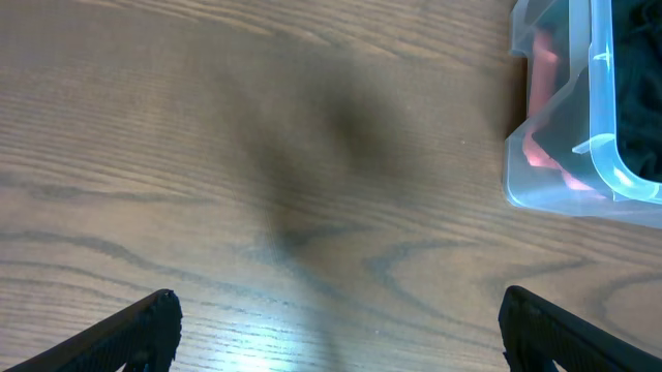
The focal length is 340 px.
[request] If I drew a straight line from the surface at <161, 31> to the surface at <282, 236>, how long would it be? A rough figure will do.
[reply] 24 centimetres.
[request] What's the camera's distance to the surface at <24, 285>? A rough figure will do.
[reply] 27 centimetres.
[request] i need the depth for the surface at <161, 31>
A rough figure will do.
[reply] 34 centimetres.
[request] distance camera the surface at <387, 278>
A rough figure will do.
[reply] 30 centimetres.
